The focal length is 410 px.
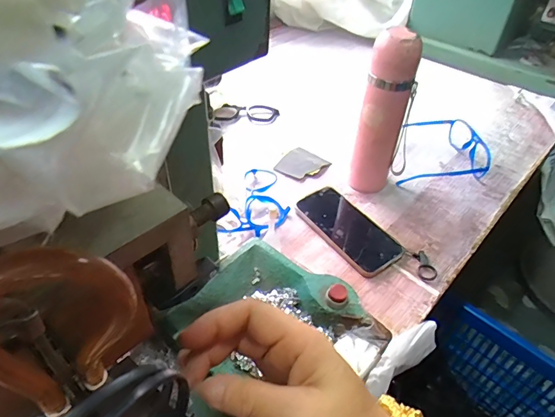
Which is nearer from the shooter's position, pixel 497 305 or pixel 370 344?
pixel 370 344

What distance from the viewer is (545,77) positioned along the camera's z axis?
906 millimetres

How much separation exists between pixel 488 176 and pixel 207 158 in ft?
1.824

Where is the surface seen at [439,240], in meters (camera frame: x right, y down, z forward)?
(0.234, 0.046, 0.588)

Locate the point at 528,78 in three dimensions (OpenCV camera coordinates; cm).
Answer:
(57.0, -29.5, 92.7)

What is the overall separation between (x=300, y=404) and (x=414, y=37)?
0.449 meters

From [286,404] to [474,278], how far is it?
1.504 meters

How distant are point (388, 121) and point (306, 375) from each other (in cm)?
44.0

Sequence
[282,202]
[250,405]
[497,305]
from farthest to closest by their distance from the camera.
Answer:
[497,305] → [282,202] → [250,405]

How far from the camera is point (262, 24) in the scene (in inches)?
10.32

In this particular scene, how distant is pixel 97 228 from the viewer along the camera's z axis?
147 millimetres

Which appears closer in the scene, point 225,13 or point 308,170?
point 225,13

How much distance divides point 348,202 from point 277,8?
768 mm

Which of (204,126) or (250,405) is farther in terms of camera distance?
(204,126)

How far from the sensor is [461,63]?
1035mm

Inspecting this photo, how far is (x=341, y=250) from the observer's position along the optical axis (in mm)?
555

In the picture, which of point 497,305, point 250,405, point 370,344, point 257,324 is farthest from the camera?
point 497,305

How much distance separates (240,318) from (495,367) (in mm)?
916

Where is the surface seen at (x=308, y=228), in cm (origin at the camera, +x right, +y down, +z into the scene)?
(4.5, 2.9, 59.3)

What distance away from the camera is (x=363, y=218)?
1.979 ft

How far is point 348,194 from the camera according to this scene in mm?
649

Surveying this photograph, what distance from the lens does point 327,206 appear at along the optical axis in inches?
24.15

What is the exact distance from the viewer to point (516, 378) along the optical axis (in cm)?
90.2
